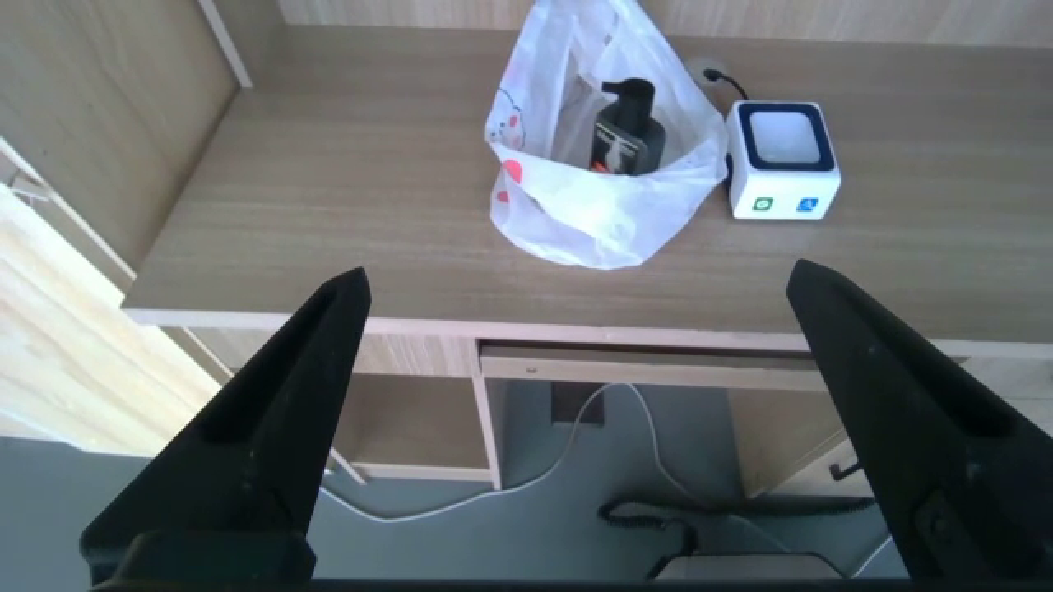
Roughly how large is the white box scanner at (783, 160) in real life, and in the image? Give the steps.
Physical span ≈ 12.1 cm
Opposite edges: (783, 102), (783, 219)
Span in the image = 219 − 102 = 117 px
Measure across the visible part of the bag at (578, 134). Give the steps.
Physical span ≈ 23.9 cm
Opposite edges: (486, 134), (726, 134)
Span in the image = 726 − 486 = 240 px
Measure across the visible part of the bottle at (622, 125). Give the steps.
Physical span ≈ 5.9 cm
Opposite edges: (596, 122), (663, 131)
Span in the image = √((663 − 596)² + (131 − 122)²) = 68 px
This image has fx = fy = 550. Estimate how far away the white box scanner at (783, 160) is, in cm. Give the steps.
Depth = focal length × physical span / span in the image = 550 × 12.1 / 117 = 56.9 cm
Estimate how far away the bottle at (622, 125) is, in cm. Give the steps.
Depth = focal length × physical span / span in the image = 550 × 5.9 / 68 = 47.7 cm
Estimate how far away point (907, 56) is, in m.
0.724
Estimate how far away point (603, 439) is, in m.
1.150
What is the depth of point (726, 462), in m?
1.123
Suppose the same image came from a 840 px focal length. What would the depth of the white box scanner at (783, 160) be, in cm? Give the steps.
Depth = focal length × physical span / span in the image = 840 × 12.1 / 117 = 86.9 cm
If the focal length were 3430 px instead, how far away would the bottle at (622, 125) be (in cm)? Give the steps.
Depth = focal length × physical span / span in the image = 3430 × 5.9 / 68 = 297.6 cm
